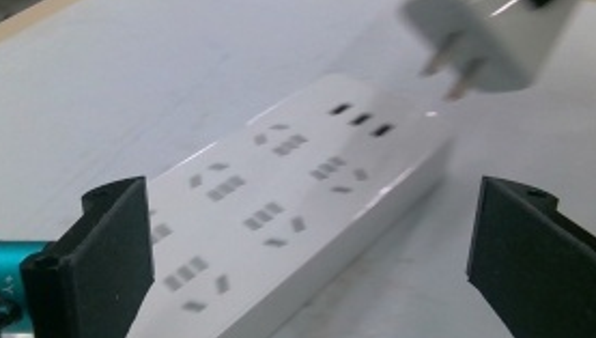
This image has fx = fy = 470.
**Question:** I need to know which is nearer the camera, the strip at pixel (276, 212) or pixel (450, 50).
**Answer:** Pixel (450, 50), by the look of it.

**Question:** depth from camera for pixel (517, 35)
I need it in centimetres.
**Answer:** 14.9 centimetres.

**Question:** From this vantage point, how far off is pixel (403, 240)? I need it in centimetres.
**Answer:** I'd say 22.8 centimetres.

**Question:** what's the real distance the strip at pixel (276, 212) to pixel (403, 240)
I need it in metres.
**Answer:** Close to 0.067 metres.

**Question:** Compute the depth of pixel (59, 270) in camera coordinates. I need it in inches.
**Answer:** 2.6 inches.

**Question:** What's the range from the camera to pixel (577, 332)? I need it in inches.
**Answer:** 3.0 inches.

